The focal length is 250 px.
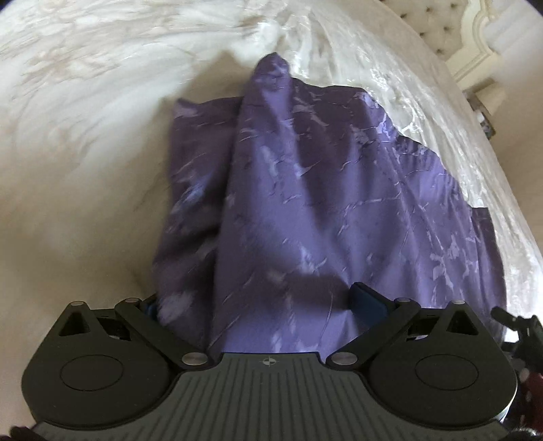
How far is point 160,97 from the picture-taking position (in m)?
0.152

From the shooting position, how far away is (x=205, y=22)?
209mm

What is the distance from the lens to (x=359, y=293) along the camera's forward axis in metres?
0.121

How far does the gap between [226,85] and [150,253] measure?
0.148 m

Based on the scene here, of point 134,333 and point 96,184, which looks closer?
point 134,333

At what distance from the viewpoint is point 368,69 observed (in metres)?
0.375

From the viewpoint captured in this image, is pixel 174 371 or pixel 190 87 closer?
pixel 174 371

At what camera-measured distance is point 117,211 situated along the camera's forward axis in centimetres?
12.4

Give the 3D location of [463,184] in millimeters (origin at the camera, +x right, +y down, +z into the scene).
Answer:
(388, -91, 403)

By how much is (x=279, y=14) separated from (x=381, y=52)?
1.102 ft

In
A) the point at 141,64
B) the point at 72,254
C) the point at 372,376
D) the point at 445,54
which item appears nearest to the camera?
the point at 372,376

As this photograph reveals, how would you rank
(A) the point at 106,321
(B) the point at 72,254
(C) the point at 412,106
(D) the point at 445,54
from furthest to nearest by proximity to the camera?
(D) the point at 445,54 > (C) the point at 412,106 > (B) the point at 72,254 > (A) the point at 106,321

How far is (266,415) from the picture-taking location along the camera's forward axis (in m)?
0.043

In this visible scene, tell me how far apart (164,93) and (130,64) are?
4.6 cm

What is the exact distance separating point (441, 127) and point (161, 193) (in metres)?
0.620

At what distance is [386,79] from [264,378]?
21.14 inches

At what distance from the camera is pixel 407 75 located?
20.07 inches

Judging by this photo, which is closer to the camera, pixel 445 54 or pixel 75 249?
pixel 75 249

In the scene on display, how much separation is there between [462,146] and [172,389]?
75.3cm

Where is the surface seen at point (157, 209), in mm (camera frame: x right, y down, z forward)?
(-67, -12, 136)

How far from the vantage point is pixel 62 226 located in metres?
0.105

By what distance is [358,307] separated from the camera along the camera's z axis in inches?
4.78

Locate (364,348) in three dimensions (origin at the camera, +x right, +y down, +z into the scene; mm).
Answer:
(27, 35, 65)
